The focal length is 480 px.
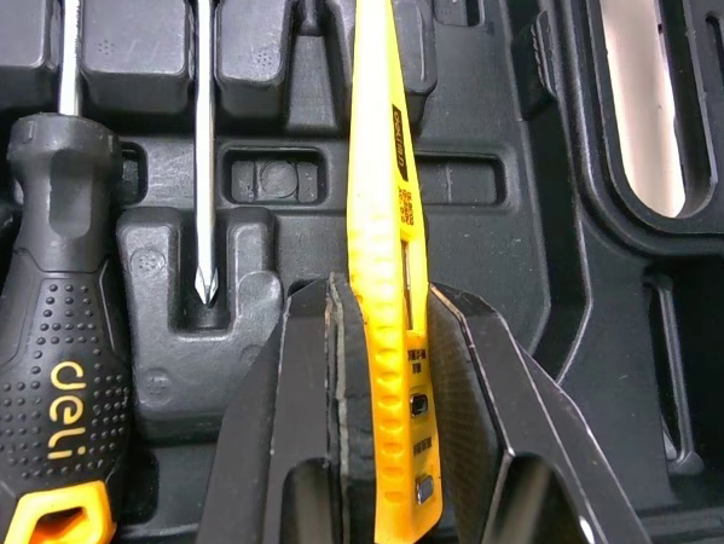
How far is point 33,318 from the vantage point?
80 millimetres

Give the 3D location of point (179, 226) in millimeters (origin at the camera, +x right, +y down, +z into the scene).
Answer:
(-37, -9, 95)

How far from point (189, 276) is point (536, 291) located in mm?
84

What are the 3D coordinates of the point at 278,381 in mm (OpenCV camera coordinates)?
(-11, 15, 64)

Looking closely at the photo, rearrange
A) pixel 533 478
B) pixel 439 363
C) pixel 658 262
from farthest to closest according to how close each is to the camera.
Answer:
pixel 658 262
pixel 439 363
pixel 533 478

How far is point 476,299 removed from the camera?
8.7cm

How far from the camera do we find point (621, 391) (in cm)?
11.2

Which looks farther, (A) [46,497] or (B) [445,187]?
(B) [445,187]

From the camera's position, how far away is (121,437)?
0.086 m

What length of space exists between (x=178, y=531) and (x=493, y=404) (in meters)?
0.072

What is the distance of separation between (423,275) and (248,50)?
0.060 meters

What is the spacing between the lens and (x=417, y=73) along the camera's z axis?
0.107 m

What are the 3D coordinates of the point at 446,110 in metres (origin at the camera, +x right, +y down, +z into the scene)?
(0.022, -0.042, 0.124)

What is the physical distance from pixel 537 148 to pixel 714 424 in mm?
83

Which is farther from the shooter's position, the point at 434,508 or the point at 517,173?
the point at 517,173

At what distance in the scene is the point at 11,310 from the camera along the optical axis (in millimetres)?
81

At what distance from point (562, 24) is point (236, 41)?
0.081 m

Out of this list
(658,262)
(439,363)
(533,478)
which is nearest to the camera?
(533,478)

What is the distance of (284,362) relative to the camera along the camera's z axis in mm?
67

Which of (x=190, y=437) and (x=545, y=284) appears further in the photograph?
(x=545, y=284)

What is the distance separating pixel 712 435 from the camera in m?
0.119

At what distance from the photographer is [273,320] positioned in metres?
0.092
